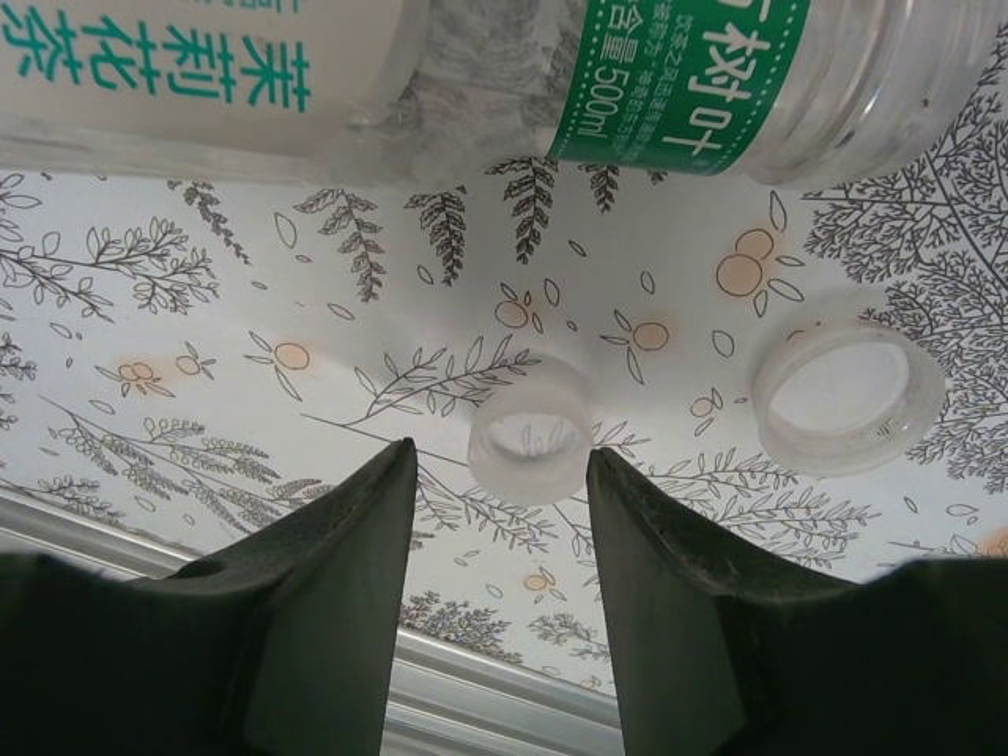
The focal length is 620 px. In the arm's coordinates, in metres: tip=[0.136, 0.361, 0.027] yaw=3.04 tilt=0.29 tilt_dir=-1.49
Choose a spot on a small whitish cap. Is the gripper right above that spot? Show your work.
Small whitish cap: at (531, 448)
Spot straight below the gripper: (503, 418)
Gap right in the image ~ 0.008 m
Gap up in the image ~ -0.008 m
Image right, in the arm's axes = (cos(yaw), sin(yaw)) = (cos(3.04), sin(3.04)) = (-0.995, 0.101)
Image up, in the arm's axes = (-sin(yaw), cos(yaw)) = (-0.101, -0.995)
Move = gap right * image right + gap up * image up = 0.008 * (-0.995, 0.101) + (-0.008) * (-0.101, -0.995) = (-0.007, 0.009) m
New position = tip + move = (0.136, 0.361) + (-0.007, 0.009) = (0.129, 0.370) m
Length of the move = sqrt((-0.007)**2 + 0.009**2) = 0.011 m
Lined up (within 0.02 m)? 0.011 < 0.02, so yes
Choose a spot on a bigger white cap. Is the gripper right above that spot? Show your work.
Bigger white cap: at (849, 399)
Spot straight below the gripper: (503, 418)
Gap right in the image ~ 0.085 m
Gap up in the image ~ 0.011 m
Image right, in the arm's axes = (cos(yaw), sin(yaw)) = (cos(3.04), sin(3.04)) = (-0.995, 0.101)
Image up, in the arm's axes = (-sin(yaw), cos(yaw)) = (-0.101, -0.995)
Move = gap right * image right + gap up * image up = 0.085 * (-0.995, 0.101) + 0.011 * (-0.101, -0.995) = (-0.086, -0.002) m
New position = tip + move = (0.136, 0.361) + (-0.086, -0.002) = (0.050, 0.359) m
Length of the move = sqrt((-0.086)**2 + (-0.002)**2) = 0.086 m
Lined up (within 0.02 m)? 0.086 >= 0.02, so no
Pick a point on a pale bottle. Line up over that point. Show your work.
Pale bottle: at (235, 77)
Spot straight below the gripper: (503, 418)
Gap right in the image ~ -0.024 m
Gap up in the image ~ 0.089 m
Image right, in the arm's axes = (cos(yaw), sin(yaw)) = (cos(3.04), sin(3.04)) = (-0.995, 0.101)
Image up, in the arm's axes = (-sin(yaw), cos(yaw)) = (-0.101, -0.995)
Move = gap right * image right + gap up * image up = -0.024 * (-0.995, 0.101) + 0.089 * (-0.101, -0.995) = (0.015, -0.091) m
New position = tip + move = (0.136, 0.361) + (0.015, -0.091) = (0.151, 0.270) m
Length of the move = sqrt(0.015**2 + (-0.091)**2) = 0.092 m
Lined up before the move (within 0.02 m)? 0.092 >= 0.02, so no
